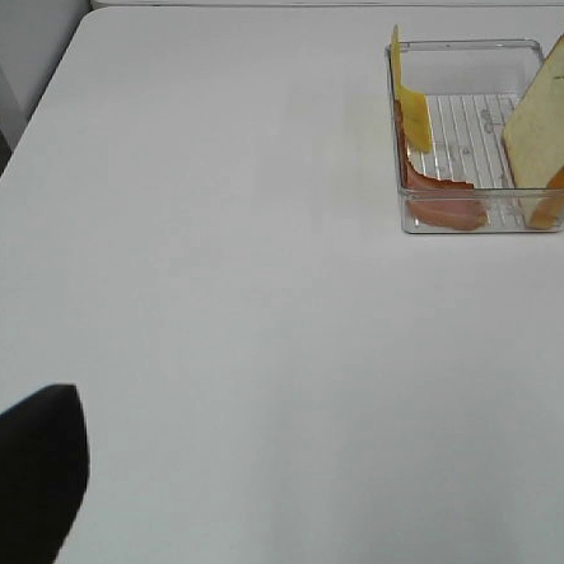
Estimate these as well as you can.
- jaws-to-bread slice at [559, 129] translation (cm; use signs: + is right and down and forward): [+16.7, +0.0, +34.5]
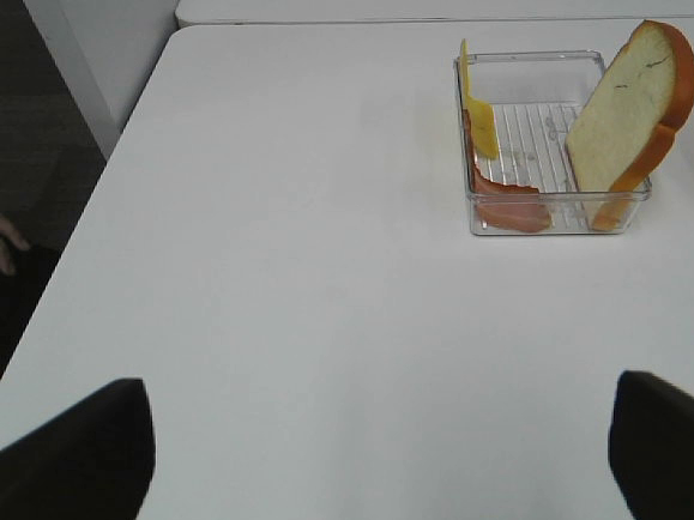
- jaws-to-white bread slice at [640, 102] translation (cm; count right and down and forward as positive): [+18.8, -2.8, +33.0]
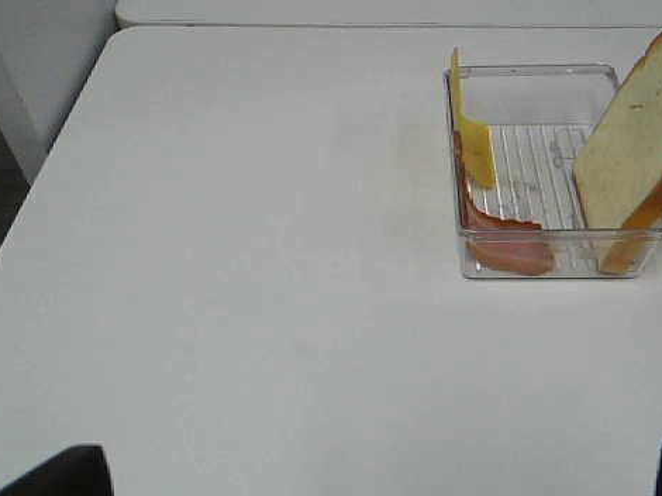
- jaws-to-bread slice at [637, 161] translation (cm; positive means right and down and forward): [+16.7, -0.1, +34.5]
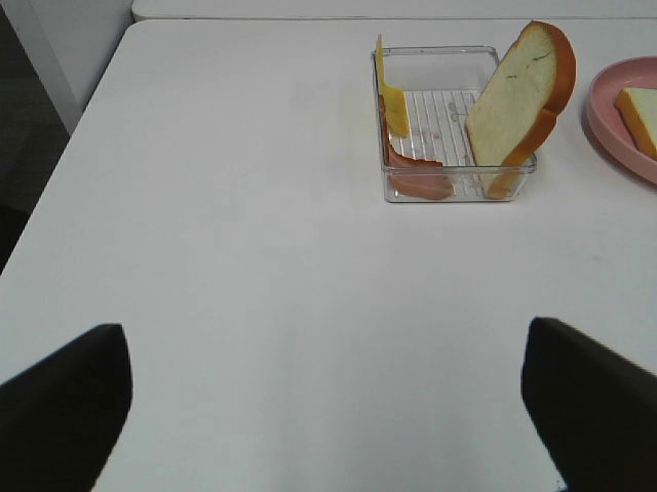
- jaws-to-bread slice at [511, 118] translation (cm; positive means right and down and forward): [+16.7, +0.0, +34.5]
